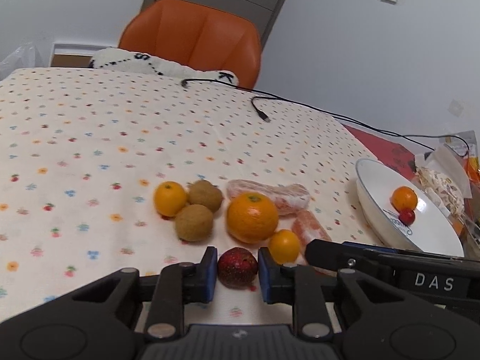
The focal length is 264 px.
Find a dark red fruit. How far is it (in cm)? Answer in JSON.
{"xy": [237, 267], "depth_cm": 14.0}
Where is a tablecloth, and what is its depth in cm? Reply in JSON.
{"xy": [64, 152], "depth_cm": 19.2}
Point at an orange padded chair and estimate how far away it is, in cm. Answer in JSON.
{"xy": [191, 30], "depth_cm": 76.5}
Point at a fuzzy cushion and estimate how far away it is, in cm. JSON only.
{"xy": [156, 64], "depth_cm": 69.9}
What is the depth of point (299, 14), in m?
1.339
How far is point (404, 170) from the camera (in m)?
0.580
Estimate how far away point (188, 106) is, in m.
0.358
